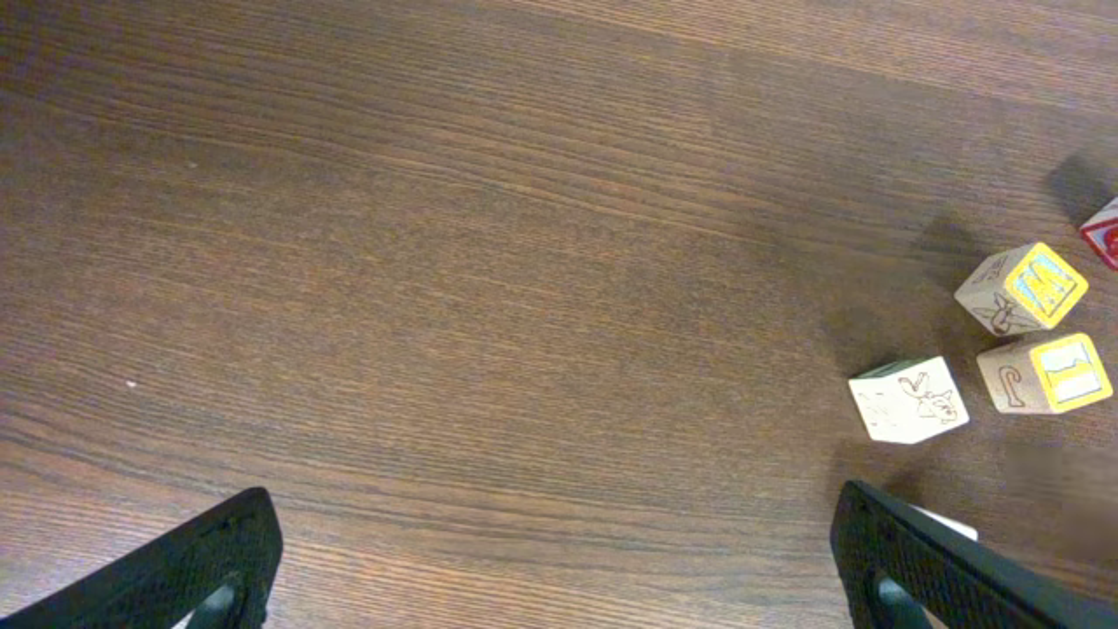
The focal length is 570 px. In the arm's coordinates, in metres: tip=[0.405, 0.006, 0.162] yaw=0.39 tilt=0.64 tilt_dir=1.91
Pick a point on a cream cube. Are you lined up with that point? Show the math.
Cream cube: pixel (905, 393)
Going straight down, the gripper lands at: (543, 457)
Offset right in the image ≈ 0.155 m
Offset up in the image ≈ 0.030 m
Image right, in the arm's axes = (cos(yaw), sin(yaw)) = (cos(0.39), sin(0.39)) = (0.925, 0.380)
Image up, in the arm's axes = (-sin(yaw), cos(yaw)) = (-0.380, 0.925)
Move = offset right × image right + offset up × image up = 0.155 × (0.925, 0.380) + 0.030 × (-0.380, 0.925) = (0.132, 0.087) m
New position = tip + move = (0.405, 0.006) + (0.132, 0.087) = (0.537, 0.093) m
Length of the move = √(0.132² + 0.087²) = 0.158 m
Lined up (within 0.02 m)? 0.158 ≥ 0.02, so no
